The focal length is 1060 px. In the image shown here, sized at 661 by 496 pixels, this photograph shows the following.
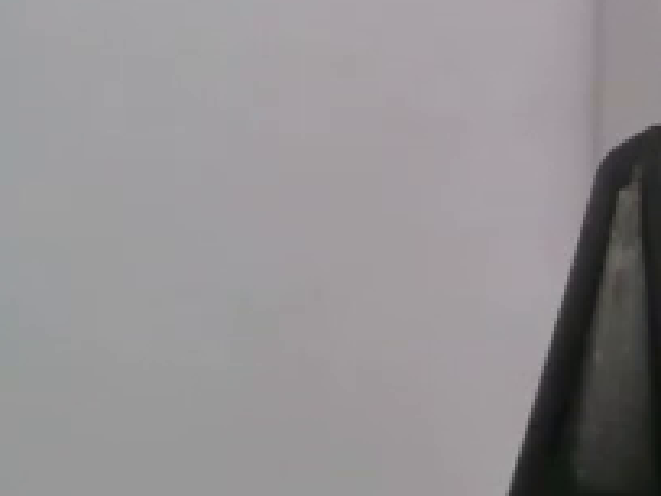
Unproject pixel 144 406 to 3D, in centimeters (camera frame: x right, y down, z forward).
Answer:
(-12.3, 10.8, 77.6)

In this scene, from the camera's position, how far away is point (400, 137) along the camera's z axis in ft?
1.979

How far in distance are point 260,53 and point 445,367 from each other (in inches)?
10.12

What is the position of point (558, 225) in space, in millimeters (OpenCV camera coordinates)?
(136, -14, 624)

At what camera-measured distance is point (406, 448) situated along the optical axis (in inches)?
30.75

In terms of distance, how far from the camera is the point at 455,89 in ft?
1.896

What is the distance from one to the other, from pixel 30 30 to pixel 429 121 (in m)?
0.211

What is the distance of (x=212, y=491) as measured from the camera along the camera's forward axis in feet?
2.728

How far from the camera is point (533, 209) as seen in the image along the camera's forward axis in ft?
2.040

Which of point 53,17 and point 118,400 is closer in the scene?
point 53,17

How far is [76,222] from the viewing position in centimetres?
67.2

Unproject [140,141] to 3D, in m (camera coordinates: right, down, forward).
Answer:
(-0.103, -0.061, 0.628)

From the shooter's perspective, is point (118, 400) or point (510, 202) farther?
point (118, 400)

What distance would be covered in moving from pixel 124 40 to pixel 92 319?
0.688ft

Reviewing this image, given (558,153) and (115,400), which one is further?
(115,400)

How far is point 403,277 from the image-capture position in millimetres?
669

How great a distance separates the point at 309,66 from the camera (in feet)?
1.915

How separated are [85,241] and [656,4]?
18.15 inches

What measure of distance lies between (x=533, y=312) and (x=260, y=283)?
172mm

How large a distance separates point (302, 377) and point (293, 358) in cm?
2.1

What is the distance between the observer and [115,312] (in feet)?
2.354
